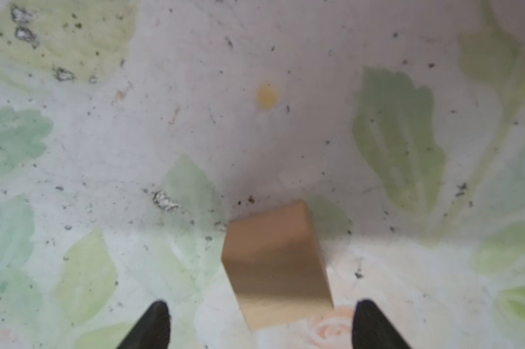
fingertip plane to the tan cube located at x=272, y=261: 0.6 in
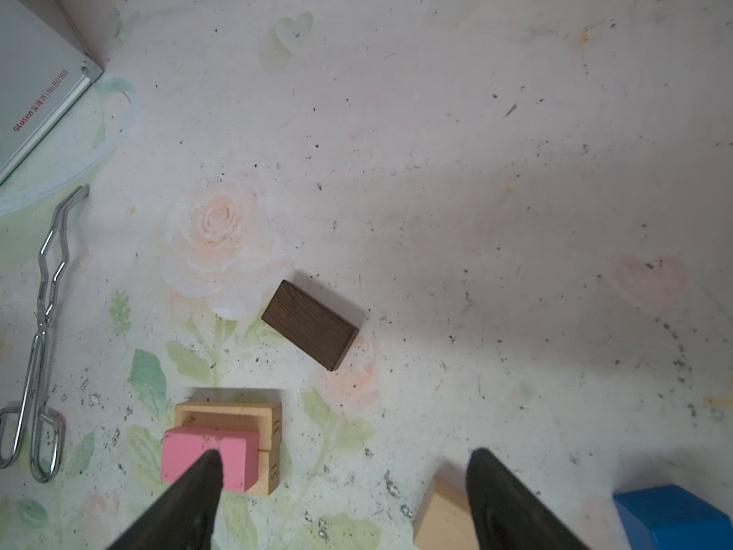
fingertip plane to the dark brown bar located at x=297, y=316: 4.4 in
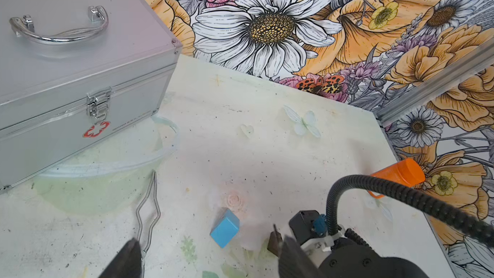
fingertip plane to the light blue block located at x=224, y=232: 7.9 in
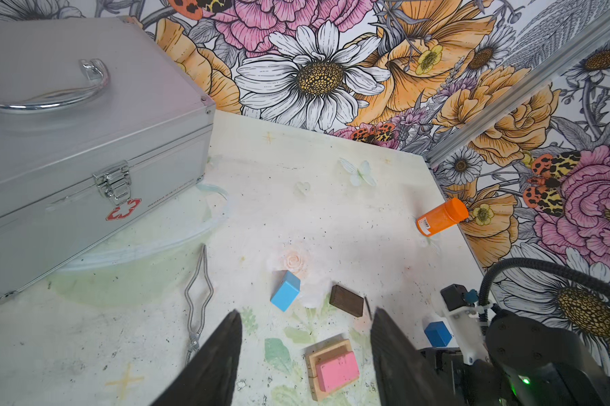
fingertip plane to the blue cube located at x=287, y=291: 7.6 in
